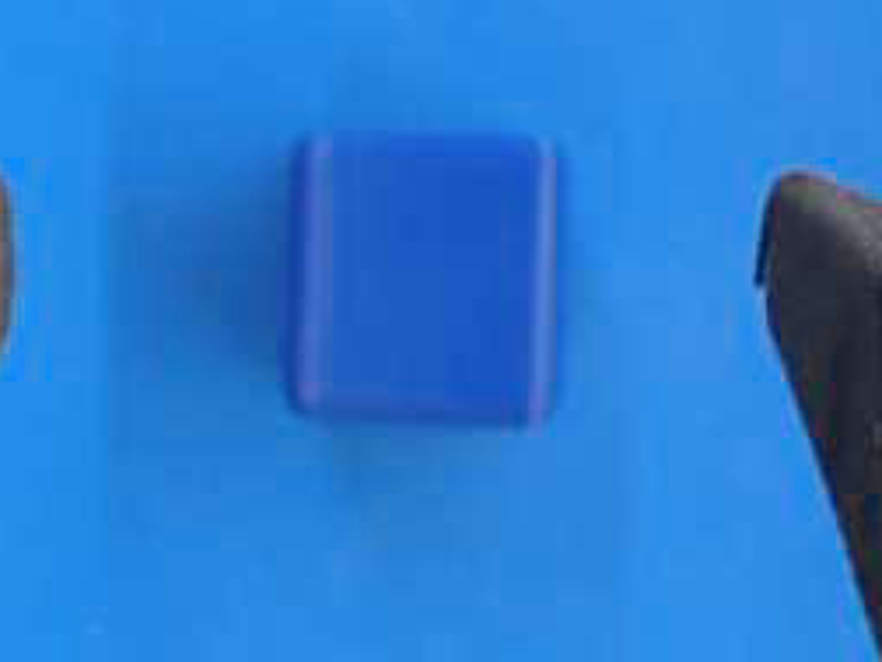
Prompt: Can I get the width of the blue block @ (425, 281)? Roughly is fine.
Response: 0.04 meters.

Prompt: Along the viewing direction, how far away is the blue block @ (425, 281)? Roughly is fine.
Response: 0.31 meters.

